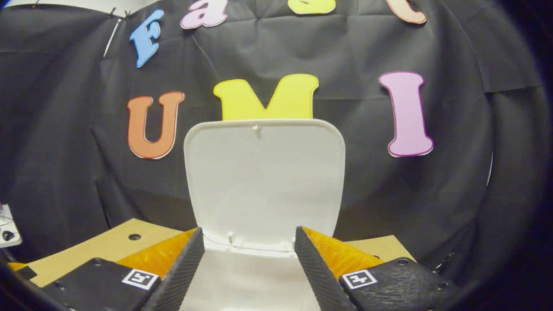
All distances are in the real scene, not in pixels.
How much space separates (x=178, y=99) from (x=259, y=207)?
629 millimetres

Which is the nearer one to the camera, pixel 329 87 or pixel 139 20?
pixel 329 87

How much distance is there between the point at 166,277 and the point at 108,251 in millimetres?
750

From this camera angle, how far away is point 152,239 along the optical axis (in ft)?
2.02

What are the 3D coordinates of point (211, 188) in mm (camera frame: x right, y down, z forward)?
(-82, 49, 241)

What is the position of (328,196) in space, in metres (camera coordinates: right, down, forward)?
(0.061, 0.054, 0.220)

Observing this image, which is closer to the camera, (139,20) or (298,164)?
(298,164)

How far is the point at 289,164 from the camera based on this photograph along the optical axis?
21.8cm

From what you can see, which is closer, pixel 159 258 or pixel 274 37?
pixel 159 258

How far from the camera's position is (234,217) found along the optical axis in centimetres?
25.5

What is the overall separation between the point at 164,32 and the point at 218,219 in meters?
0.94

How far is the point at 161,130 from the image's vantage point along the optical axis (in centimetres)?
68.7

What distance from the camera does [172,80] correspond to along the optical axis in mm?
658

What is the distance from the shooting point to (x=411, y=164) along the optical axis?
544 millimetres

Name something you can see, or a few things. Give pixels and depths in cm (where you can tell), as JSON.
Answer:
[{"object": "raised lid", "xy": [265, 180], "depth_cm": 22.8}, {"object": "bin", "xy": [249, 293]}]

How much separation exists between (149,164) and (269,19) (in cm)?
81.2

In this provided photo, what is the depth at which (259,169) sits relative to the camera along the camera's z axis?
0.736ft

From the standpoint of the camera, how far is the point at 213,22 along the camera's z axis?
60.0cm
